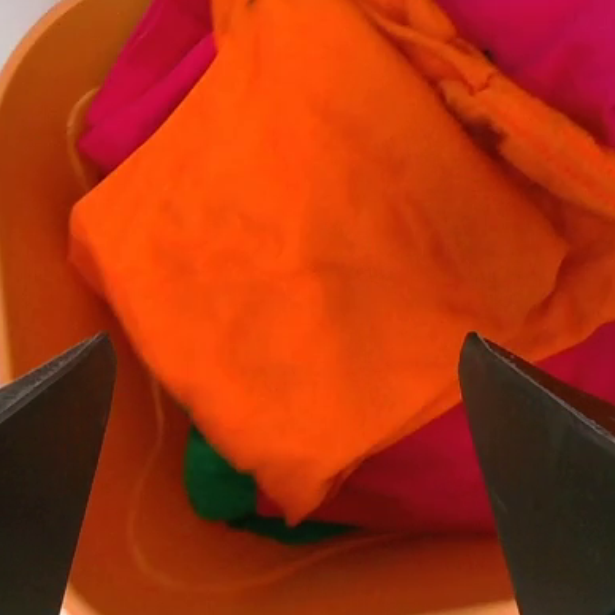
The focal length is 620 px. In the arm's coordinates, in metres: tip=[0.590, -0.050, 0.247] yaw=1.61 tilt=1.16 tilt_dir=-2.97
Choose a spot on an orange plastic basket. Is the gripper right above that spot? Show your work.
Orange plastic basket: pixel (156, 571)
Spot straight below the gripper: (347, 382)
Offset right in the picture ≈ -0.087 m
Offset up in the picture ≈ -0.072 m
Picture right, in the arm's axes = (cos(yaw), sin(yaw)) = (cos(1.61), sin(1.61)) = (-0.039, 0.999)
Picture up, in the arm's axes = (-sin(yaw), cos(yaw)) = (-0.999, -0.039)
Move = offset right * picture right + offset up * picture up = -0.087 * (-0.039, 0.999) + (-0.072) * (-0.999, -0.039) = (0.075, -0.084) m
New position = tip + move = (0.590, -0.050) + (0.075, -0.084) = (0.665, -0.134) m
Length of the move = sqrt(0.075^2 + (-0.084)^2) = 0.113 m
Lined up (within 0.02 m)? 0.113 >= 0.02, so no
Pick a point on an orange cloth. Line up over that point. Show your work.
Orange cloth: pixel (300, 249)
Spot straight below the gripper: (347, 382)
Offset right in the picture ≈ -0.014 m
Offset up in the picture ≈ 0.048 m
Picture right, in the arm's axes = (cos(yaw), sin(yaw)) = (cos(1.61), sin(1.61)) = (-0.039, 0.999)
Picture up, in the arm's axes = (-sin(yaw), cos(yaw)) = (-0.999, -0.039)
Move = offset right * picture right + offset up * picture up = -0.014 * (-0.039, 0.999) + 0.048 * (-0.999, -0.039) = (-0.047, -0.016) m
New position = tip + move = (0.590, -0.050) + (-0.047, -0.016) = (0.543, -0.066) m
Length of the move = sqrt((-0.047)^2 + (-0.016)^2) = 0.050 m
Lined up already (within 0.02 m)? 0.050 >= 0.02, so no
